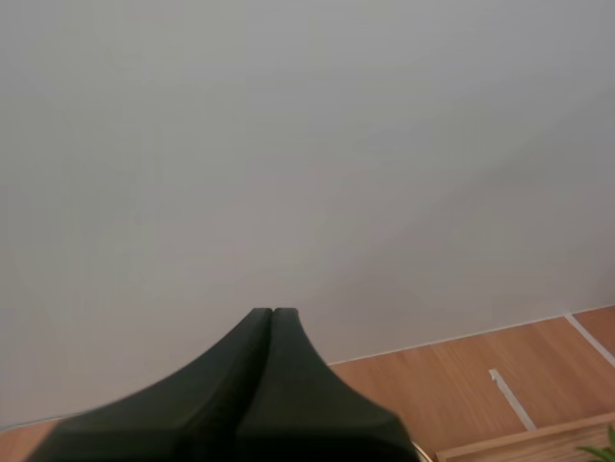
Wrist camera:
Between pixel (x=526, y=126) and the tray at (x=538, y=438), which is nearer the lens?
pixel (x=526, y=126)

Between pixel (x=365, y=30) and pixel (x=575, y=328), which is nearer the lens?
pixel (x=365, y=30)

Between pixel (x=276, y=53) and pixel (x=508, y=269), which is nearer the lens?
pixel (x=276, y=53)

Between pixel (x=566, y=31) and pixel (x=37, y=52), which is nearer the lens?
pixel (x=37, y=52)

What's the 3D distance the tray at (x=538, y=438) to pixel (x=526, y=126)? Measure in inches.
13.2

